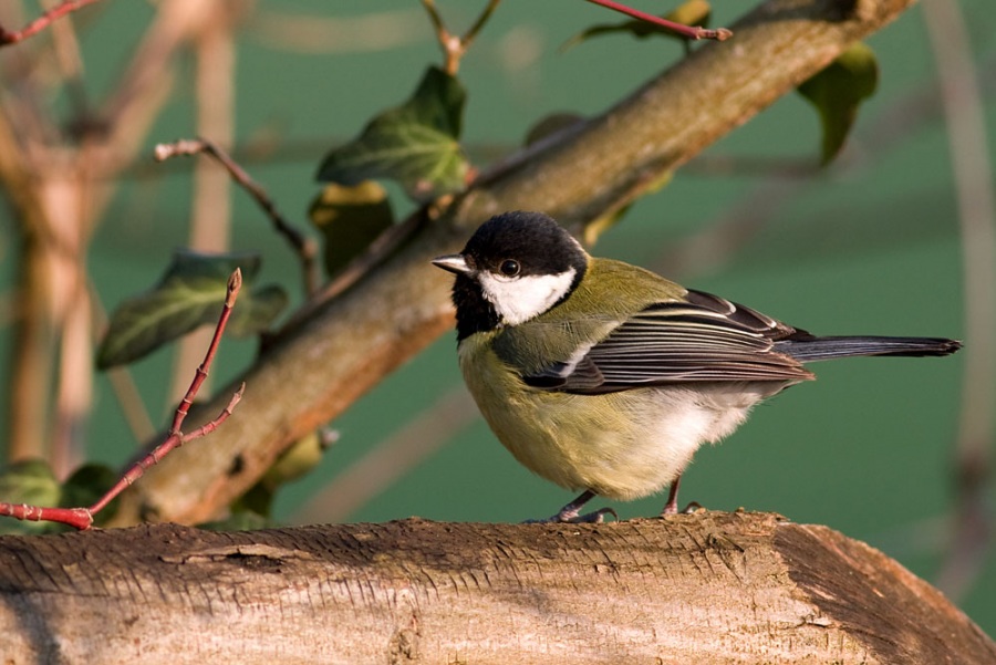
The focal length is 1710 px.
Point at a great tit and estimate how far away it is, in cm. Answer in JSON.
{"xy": [614, 362], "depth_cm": 43.0}
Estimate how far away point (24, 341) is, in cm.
53.6
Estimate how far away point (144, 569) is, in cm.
30.8
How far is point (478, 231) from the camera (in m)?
0.43
